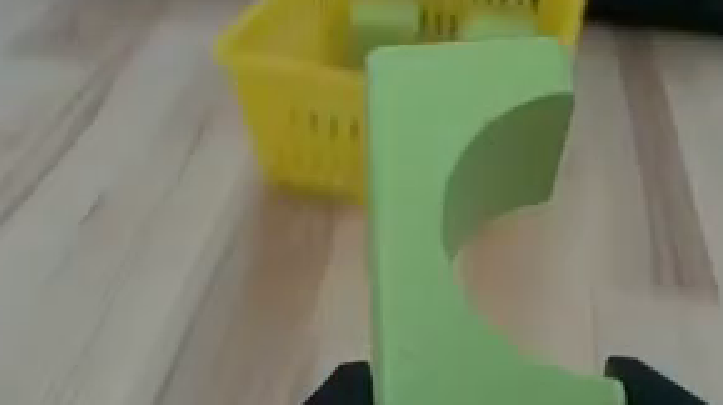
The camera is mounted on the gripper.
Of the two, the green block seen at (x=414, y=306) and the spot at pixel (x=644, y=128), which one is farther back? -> the spot at pixel (x=644, y=128)
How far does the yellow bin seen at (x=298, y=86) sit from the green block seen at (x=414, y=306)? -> around 0.182 m
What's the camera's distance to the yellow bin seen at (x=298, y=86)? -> around 0.269 m
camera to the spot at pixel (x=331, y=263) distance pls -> around 0.272 m
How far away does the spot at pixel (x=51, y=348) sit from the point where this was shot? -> around 0.237 m
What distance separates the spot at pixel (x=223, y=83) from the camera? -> around 0.371 m
